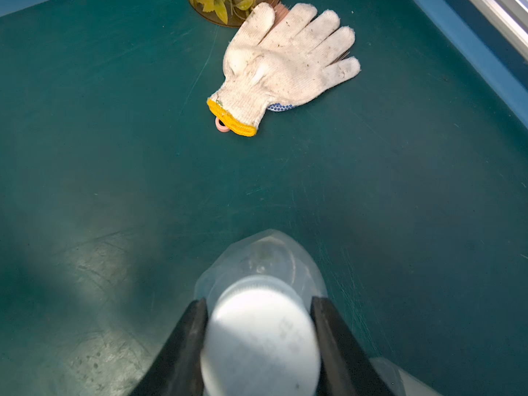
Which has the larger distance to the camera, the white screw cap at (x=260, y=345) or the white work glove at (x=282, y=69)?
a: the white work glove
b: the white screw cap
a
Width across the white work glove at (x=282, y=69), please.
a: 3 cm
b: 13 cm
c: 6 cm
b
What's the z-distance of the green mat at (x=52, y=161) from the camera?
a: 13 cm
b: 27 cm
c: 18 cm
b
